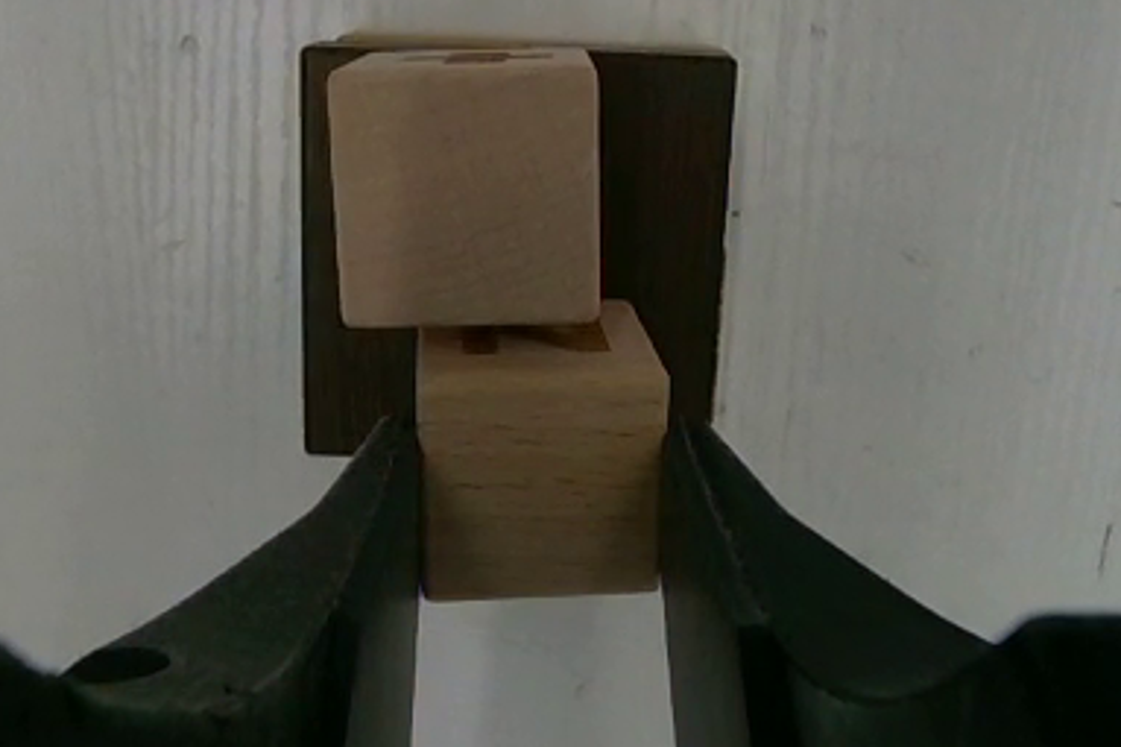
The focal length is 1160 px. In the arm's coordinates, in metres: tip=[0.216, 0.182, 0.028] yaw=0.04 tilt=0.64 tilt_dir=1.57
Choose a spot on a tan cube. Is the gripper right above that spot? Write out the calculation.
Tan cube: pixel (537, 437)
Spot straight below the gripper: (554, 414)
Gap right in the image ≈ -0.002 m
Gap up in the image ≈ 0.003 m
Image right, in the arm's axes = (cos(yaw), sin(yaw)) = (cos(0.04), sin(0.04)) = (0.999, 0.040)
Image up, in the arm's axes = (-sin(yaw), cos(yaw)) = (-0.040, 0.999)
Move = gap right × image right + gap up × image up = -0.002 × (0.999, 0.040) + 0.003 × (-0.040, 0.999) = (-0.002, 0.003) m
Target = tip + move = (0.216, 0.182) + (-0.002, 0.003) = (0.214, 0.185) m
Distance to move = √((-0.002)² + 0.003²) = 0.004 m
Lined up (within 0.02 m)? 0.004 < 0.02, so yes
